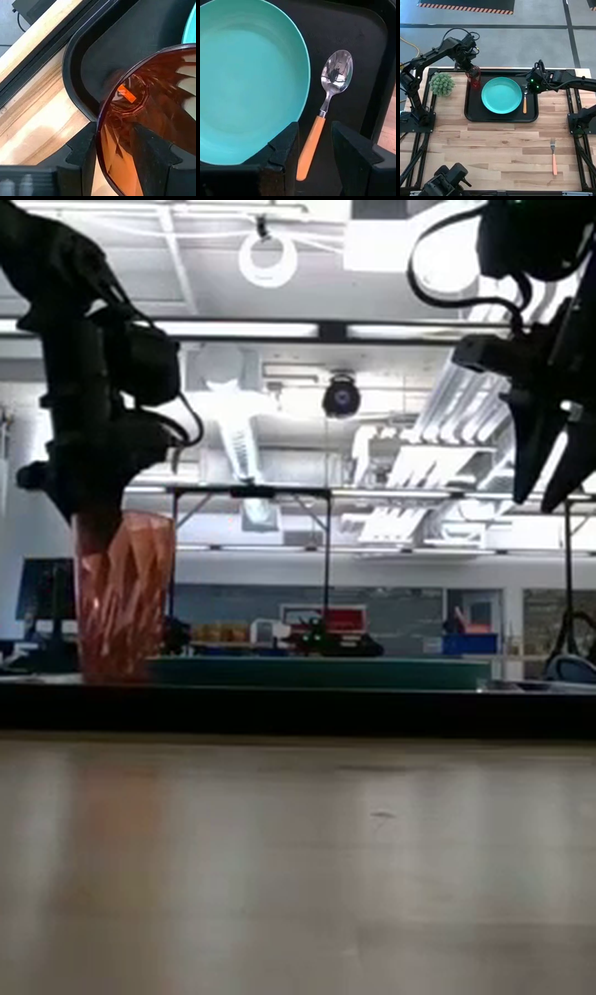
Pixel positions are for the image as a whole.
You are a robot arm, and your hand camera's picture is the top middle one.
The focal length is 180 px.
the spoon at pixel (327, 98) left-right relation to gripper = Right
